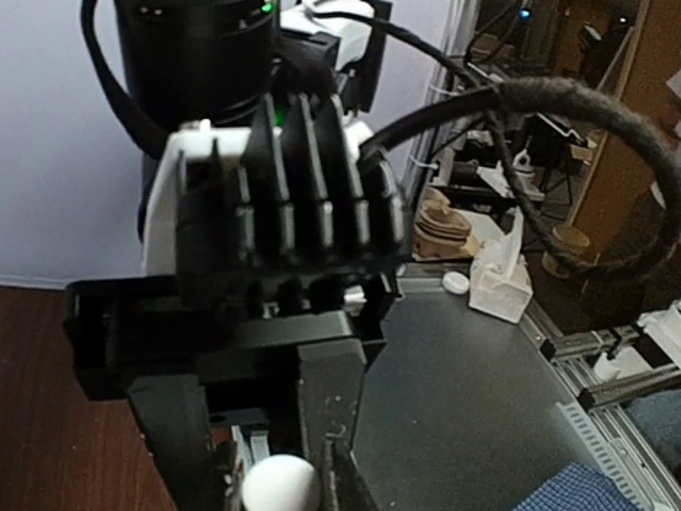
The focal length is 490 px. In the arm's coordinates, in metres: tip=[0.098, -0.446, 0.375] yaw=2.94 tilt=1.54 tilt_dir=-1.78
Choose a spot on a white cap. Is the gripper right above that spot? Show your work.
White cap: pixel (280, 492)
Spot straight below the gripper: (281, 463)
Offset right in the picture ~ -0.002 m
Offset up in the picture ~ -0.013 m
Picture right, in the arm's axes = (cos(yaw), sin(yaw)) = (cos(2.94), sin(2.94)) = (-0.980, 0.200)
Picture up, in the arm's axes = (-sin(yaw), cos(yaw)) = (-0.200, -0.980)
Move = offset right * picture right + offset up * picture up = -0.002 * (-0.980, 0.200) + (-0.013) * (-0.200, -0.980) = (0.005, 0.012) m
Goal = tip + move = (0.098, -0.446) + (0.005, 0.012) = (0.103, -0.434) m
Distance to move = sqrt(0.005**2 + 0.012**2) = 0.013 m
Lined up (within 0.02 m)? 0.013 < 0.02, so yes
